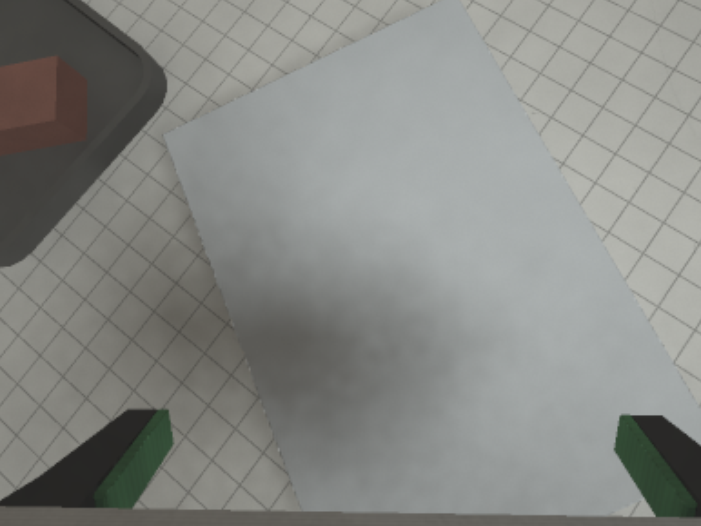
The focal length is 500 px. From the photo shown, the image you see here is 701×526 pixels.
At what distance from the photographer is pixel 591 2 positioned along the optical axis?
22.9 cm

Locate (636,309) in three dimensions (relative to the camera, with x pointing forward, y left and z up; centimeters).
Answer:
(17.4, -10.4, -1.7)

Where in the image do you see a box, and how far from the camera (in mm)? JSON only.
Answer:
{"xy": [424, 285], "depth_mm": 191}

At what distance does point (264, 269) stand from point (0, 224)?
0.150 metres

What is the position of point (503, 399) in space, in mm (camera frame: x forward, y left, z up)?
(177, -56, -49)

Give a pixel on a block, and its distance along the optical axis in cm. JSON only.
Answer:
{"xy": [6, 109], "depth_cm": 24.8}

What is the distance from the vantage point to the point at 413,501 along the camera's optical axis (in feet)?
0.576

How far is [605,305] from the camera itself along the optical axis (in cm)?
17.7

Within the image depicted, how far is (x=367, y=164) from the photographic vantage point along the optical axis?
206mm

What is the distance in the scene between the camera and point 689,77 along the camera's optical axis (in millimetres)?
213

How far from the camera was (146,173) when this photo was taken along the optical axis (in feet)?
0.834

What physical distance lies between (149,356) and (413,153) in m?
0.149

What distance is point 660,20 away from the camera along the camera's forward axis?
22.1cm

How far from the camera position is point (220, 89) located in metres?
0.257
